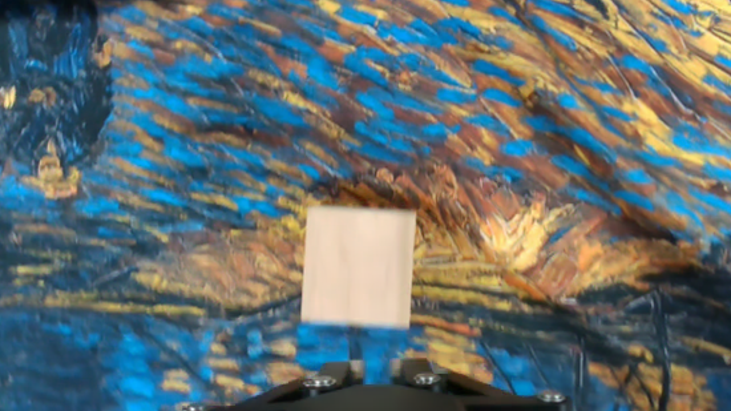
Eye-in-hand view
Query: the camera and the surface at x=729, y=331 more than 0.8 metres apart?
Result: no
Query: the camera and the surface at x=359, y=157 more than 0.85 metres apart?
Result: no
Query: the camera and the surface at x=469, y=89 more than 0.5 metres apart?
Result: no
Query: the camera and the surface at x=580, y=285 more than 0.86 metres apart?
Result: no
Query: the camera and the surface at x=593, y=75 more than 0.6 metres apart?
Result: no
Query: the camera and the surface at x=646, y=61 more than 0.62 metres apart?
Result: no
